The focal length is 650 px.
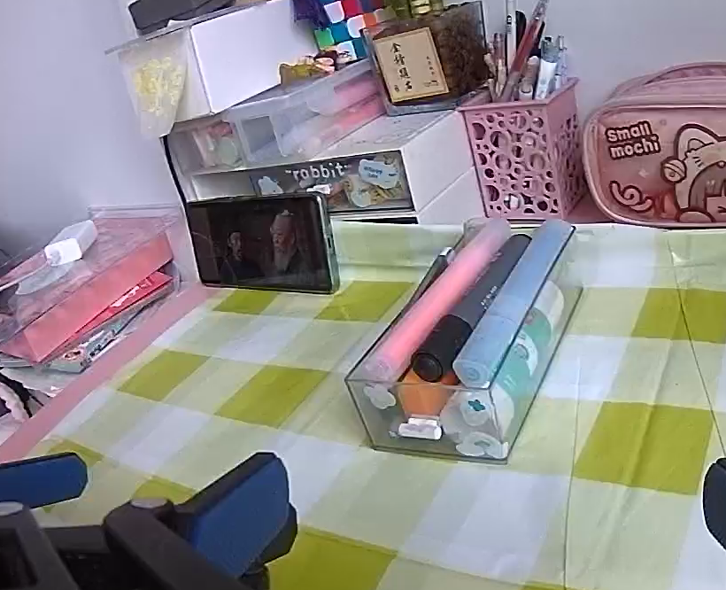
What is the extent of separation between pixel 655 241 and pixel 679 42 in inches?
6.80

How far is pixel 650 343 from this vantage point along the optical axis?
323 mm

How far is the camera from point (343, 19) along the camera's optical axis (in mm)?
509

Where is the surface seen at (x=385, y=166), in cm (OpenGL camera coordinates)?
(1.4, 8.6, -43.9)

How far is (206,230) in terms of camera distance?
0.553 metres

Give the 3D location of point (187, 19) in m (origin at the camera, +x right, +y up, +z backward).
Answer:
(-0.141, 0.206, -0.461)

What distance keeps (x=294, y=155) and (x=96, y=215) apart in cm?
53.3

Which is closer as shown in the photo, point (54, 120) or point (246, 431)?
point (246, 431)

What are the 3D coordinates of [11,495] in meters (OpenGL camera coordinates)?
(-0.133, -0.071, -0.212)

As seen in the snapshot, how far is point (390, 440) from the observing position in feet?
1.009

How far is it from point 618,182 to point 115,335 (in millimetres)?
565

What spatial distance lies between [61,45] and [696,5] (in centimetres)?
76.2

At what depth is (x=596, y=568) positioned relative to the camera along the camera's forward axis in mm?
214

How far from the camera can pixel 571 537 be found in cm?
23.0

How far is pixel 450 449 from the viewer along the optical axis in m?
0.291

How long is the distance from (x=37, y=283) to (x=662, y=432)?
68.8 cm

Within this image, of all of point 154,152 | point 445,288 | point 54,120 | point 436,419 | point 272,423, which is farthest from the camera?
point 54,120

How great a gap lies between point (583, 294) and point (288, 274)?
227mm

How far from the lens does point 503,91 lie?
18.38 inches

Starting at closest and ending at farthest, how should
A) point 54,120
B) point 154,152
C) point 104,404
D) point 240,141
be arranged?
point 104,404 → point 240,141 → point 154,152 → point 54,120

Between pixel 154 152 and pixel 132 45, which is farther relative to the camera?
pixel 154 152

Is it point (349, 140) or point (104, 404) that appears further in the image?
point (349, 140)

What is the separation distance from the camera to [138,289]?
0.772 meters
